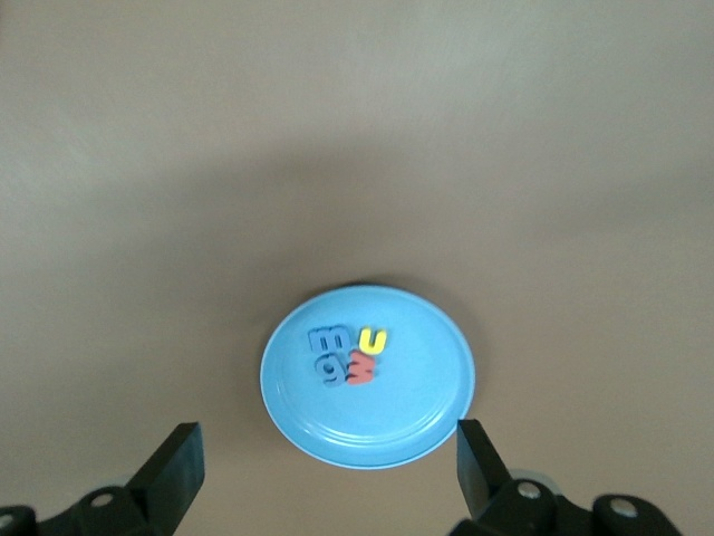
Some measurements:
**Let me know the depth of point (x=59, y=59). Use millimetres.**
329

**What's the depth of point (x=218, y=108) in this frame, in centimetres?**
33.8

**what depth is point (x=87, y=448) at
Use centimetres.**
46.0

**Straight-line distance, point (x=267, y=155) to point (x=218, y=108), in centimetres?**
5.1

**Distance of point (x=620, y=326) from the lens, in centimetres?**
39.0

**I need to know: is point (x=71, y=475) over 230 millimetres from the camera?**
yes

